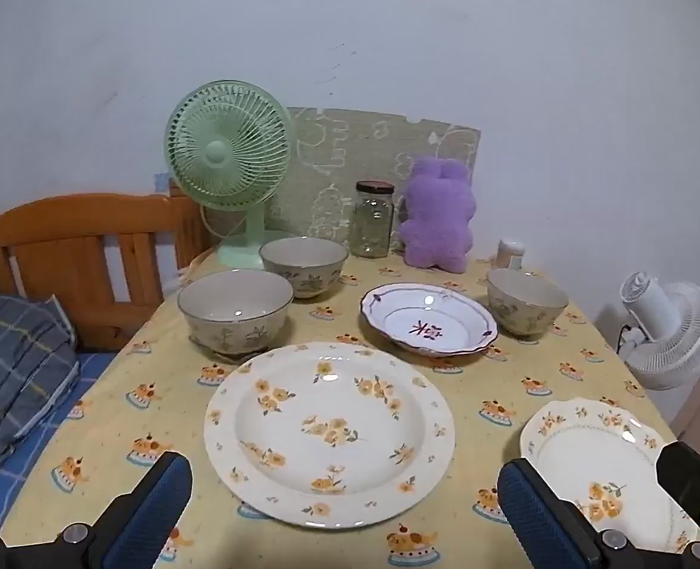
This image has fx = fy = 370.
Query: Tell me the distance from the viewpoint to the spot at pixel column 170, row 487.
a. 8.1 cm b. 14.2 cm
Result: a. 8.1 cm
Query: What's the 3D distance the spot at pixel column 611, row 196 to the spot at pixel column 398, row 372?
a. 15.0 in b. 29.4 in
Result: b. 29.4 in
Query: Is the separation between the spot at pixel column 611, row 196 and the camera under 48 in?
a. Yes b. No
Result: a. Yes
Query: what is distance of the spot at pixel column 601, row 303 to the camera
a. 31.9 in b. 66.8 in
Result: a. 31.9 in
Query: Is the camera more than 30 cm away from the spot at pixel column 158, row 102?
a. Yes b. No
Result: a. Yes
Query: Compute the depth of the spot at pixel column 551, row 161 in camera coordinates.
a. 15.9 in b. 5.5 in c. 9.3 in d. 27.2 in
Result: d. 27.2 in
